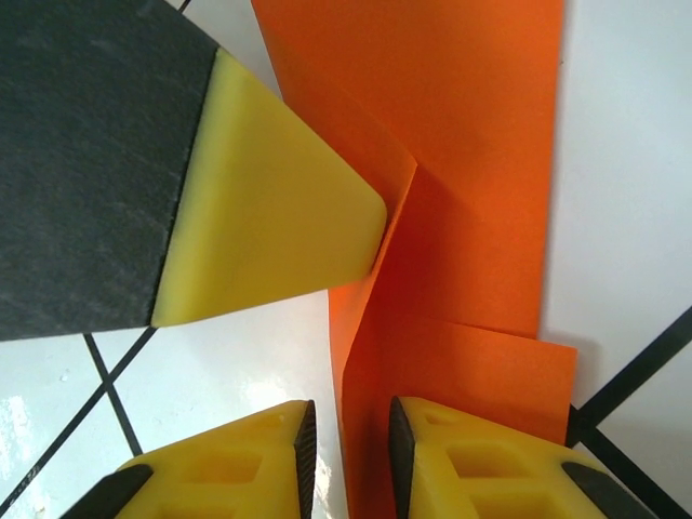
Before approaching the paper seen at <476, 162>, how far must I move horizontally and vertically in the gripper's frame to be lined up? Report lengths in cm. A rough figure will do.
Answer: 3 right; 5 up
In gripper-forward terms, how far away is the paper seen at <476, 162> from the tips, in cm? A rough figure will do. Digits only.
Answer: 3
